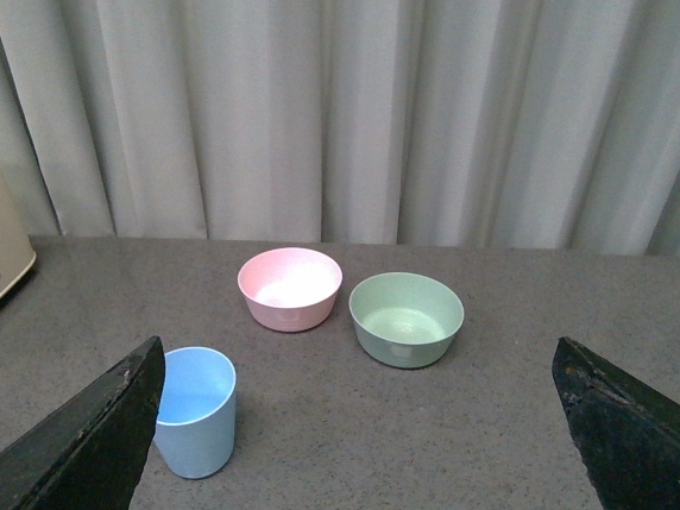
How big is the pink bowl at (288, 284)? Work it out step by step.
Real span: about 11.4 cm
Edge pixels: (240, 289), (338, 289)
Span in the image = 338 - 240 = 98 px
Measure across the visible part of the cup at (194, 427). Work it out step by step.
Real span: about 10.2 cm
Edge pixels: (191, 478), (201, 348)
Span in the image = sqrt((201 - 191)^2 + (478 - 348)^2) = 130 px
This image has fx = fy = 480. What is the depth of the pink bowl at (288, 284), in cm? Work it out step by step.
Depth = focal length * real span / span in the image = 480 * 11.4 / 98 = 55.8 cm
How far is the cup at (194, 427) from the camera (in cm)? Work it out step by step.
Depth = focal length * real span / span in the image = 480 * 10.2 / 130 = 37.7 cm
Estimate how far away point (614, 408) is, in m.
0.081
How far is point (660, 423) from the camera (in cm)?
7.3
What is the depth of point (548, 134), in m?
0.634
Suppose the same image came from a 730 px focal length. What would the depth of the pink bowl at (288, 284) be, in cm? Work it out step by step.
Depth = focal length * real span / span in the image = 730 * 11.4 / 98 = 84.9 cm
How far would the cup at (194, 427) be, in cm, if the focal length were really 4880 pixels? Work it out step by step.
Depth = focal length * real span / span in the image = 4880 * 10.2 / 130 = 382.9 cm
